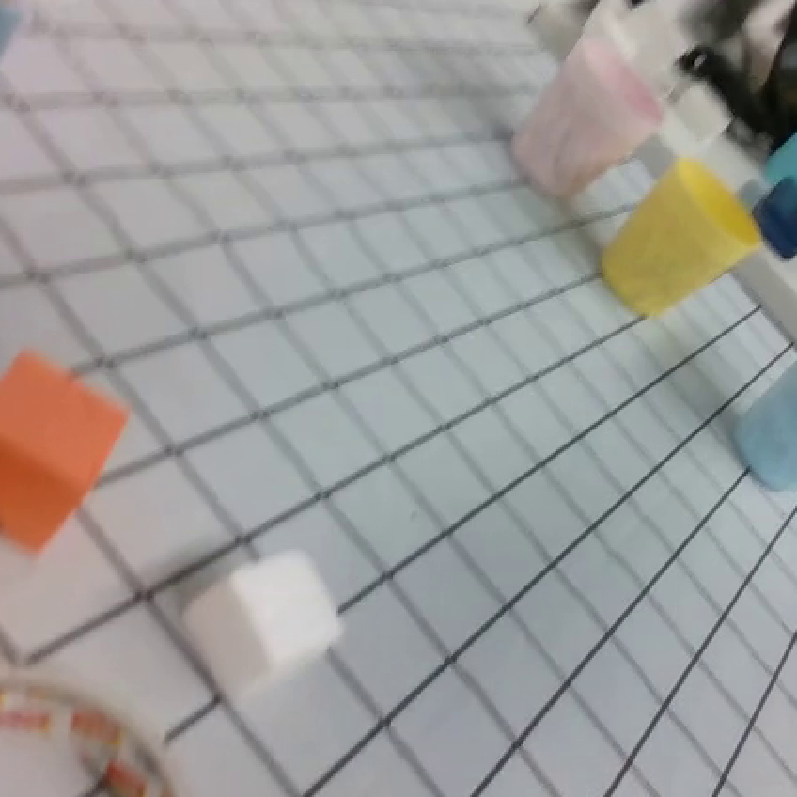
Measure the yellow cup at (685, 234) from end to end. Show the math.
Physical size ≈ 11.4 cm
Edges: (621, 298), (728, 192)
Apparent size = √((728 − 621)² + (298 − 192)²) = 151 px
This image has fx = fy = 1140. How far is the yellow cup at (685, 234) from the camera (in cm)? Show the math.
Distance = focal length × physical size / apparent size = 1140 × 11.4 / 151 = 86.1 cm
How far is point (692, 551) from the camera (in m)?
0.671
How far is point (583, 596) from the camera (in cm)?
56.1
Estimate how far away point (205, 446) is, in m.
0.450
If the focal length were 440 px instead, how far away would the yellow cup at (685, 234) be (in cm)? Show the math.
Distance = focal length × physical size / apparent size = 440 × 11.4 / 151 = 33.2 cm
